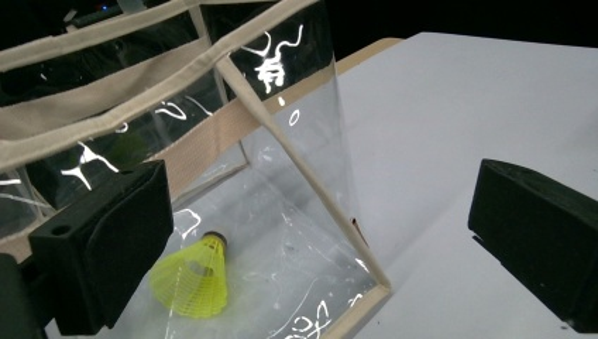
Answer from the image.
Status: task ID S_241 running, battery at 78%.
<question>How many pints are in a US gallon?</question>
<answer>There are 8 pints in a US gallon.</answer>
<question>nearer the camera? the yellow shuttlecock near (193, 277) or the surface at (395, 130)</question>
<answer>yellow shuttlecock near (193, 277)</answer>
<question>Along the viewing direction, how far away is the surface at (491, 81), in cm?</question>
<answer>44.9</answer>
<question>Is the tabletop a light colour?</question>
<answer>Yes, it is light.</answer>
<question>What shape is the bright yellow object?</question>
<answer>Cone</answer>
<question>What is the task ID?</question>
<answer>It is S_241.</answer>
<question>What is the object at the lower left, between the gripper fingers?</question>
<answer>It is a yellow shuttlecock inside a clear bag.</answer>
